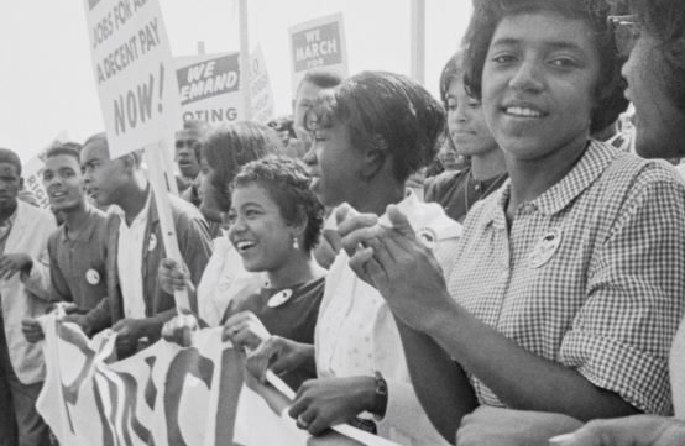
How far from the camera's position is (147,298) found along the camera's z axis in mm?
4855

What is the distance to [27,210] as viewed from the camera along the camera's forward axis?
6.13 meters

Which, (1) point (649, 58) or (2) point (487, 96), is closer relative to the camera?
(1) point (649, 58)

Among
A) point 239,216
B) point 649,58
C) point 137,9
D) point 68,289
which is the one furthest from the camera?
point 68,289

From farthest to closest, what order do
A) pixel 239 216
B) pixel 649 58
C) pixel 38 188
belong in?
1. pixel 38 188
2. pixel 239 216
3. pixel 649 58

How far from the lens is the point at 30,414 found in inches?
213

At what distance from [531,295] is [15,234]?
4.81 m

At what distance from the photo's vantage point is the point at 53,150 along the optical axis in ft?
18.4

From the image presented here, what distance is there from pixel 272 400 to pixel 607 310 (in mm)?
947

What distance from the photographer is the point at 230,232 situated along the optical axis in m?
3.43

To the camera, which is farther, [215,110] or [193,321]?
[215,110]

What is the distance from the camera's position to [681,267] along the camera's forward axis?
179cm

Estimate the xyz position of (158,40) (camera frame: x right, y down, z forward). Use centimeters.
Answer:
(-77, -76, 406)

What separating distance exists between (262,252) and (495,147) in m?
0.88

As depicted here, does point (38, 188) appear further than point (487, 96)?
Yes

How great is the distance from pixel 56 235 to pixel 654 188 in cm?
445

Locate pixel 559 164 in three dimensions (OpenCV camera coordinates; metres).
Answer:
(0.43, -0.12, 2.02)

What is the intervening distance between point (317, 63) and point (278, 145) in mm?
5418

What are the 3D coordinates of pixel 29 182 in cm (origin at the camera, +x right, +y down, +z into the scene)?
(-363, -48, 1110)

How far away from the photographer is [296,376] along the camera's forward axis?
2.95m

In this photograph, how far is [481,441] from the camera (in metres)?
1.46

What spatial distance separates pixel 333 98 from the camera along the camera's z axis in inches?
112

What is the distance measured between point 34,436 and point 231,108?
14.6 feet
